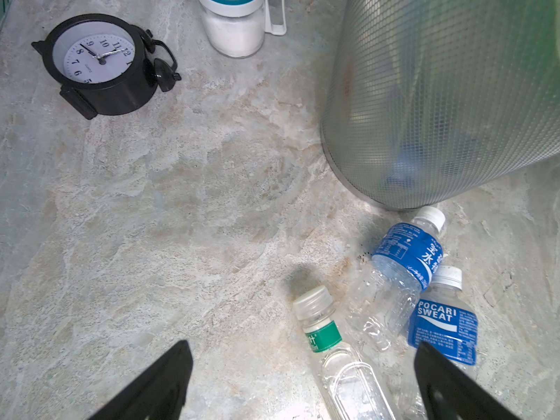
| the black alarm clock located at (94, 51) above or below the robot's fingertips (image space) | above |
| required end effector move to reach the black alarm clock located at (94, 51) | 9.8 inches to the left, 5.0 inches up, 11.0 inches forward |
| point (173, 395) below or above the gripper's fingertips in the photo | below |
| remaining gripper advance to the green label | 3.5 inches |
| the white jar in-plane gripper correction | 3.1 inches to the left, 6.3 inches up |
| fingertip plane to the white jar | 12.0 inches |
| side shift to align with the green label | 0.8 inches to the right |
